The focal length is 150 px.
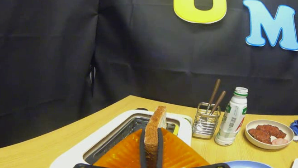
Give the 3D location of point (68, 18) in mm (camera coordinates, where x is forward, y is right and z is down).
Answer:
(576, -408, -361)

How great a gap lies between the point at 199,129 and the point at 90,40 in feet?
2.430

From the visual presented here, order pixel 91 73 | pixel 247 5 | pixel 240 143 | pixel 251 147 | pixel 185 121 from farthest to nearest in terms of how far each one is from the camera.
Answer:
pixel 91 73, pixel 247 5, pixel 240 143, pixel 251 147, pixel 185 121

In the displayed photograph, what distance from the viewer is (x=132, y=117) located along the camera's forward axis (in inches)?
9.87

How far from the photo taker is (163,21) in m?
0.649

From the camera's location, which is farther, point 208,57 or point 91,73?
point 91,73

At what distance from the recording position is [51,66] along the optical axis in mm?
571

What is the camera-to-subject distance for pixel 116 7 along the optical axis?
69.2cm

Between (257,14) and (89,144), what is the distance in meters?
0.844

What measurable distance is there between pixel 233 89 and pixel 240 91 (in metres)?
0.346

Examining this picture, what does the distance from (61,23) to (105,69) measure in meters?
0.392

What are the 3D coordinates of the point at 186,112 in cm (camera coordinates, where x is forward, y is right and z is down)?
(61.6, 16.5, 14.7)

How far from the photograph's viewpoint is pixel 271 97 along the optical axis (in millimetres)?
550

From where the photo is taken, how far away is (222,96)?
422mm

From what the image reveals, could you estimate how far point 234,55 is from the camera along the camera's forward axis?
1.922ft

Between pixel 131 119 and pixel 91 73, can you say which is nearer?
pixel 131 119

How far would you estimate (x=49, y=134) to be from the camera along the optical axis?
0.344 m
